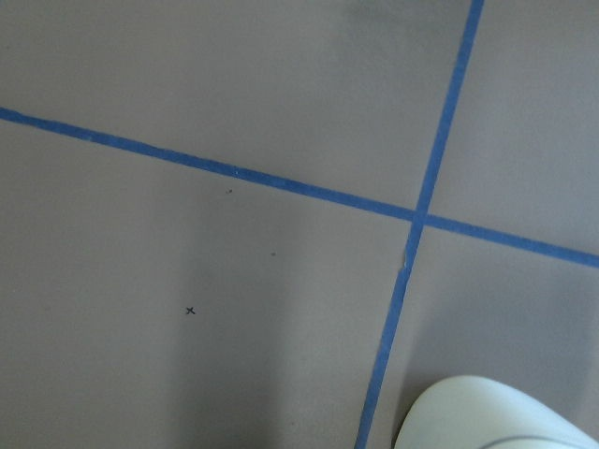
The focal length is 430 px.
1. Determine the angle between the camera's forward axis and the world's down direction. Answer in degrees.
About 3°.
